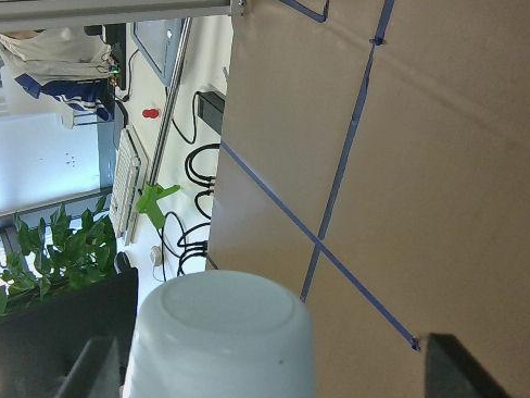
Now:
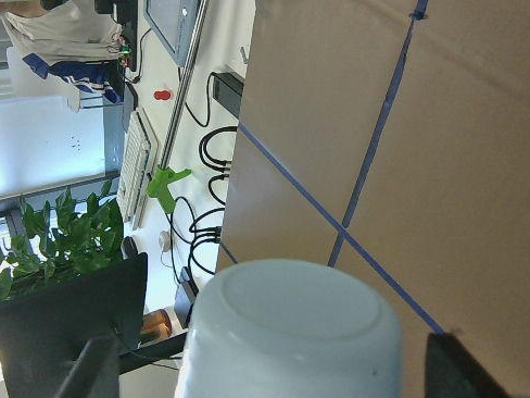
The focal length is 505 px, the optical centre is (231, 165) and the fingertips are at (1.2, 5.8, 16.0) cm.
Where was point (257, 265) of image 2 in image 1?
[198, 276]
